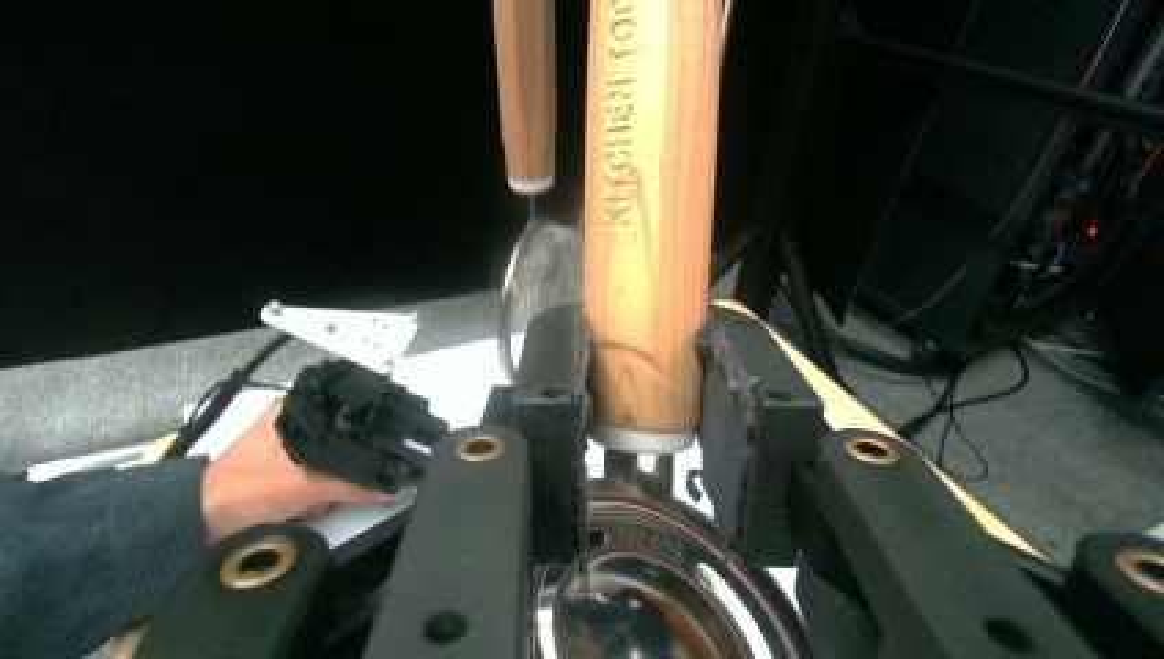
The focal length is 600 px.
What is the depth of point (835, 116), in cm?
142.1
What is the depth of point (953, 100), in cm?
131.1
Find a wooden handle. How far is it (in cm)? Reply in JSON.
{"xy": [652, 94], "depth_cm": 9.2}
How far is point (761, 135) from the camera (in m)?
1.573
